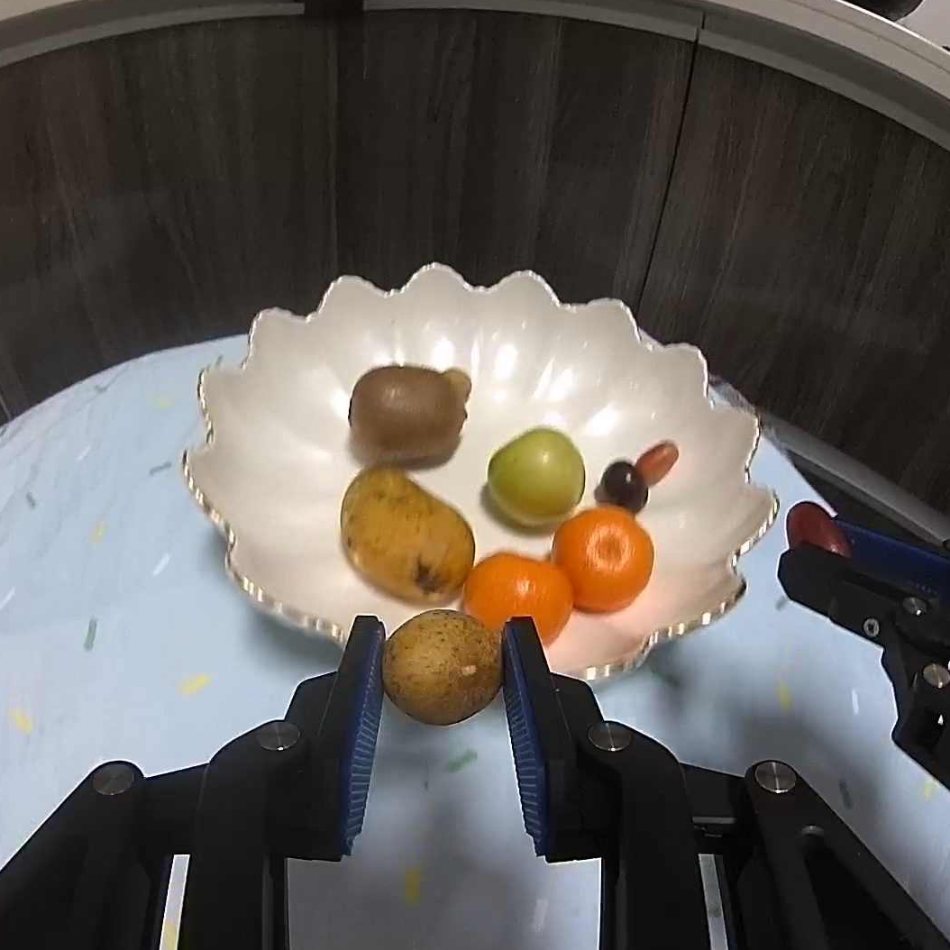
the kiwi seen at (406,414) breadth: 0.061 meters
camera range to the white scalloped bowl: 0.274 meters
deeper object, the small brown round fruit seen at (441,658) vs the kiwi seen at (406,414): the kiwi
